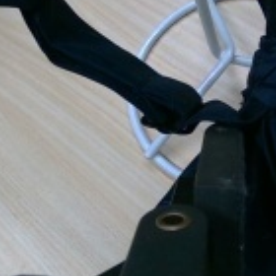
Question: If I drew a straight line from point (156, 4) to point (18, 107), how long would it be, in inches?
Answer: Approximately 4 inches.

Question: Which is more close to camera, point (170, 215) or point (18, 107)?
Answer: I'd say point (170, 215).

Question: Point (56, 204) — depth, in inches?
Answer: About 10 inches.

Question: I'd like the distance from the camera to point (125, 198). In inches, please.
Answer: About 10 inches.

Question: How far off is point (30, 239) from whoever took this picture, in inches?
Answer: The camera is 10 inches from point (30, 239).

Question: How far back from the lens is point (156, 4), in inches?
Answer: It's roughly 12 inches from the lens.

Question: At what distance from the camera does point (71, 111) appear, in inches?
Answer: I'd estimate 11 inches.

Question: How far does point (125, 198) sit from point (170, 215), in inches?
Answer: Somewhere around 7 inches.

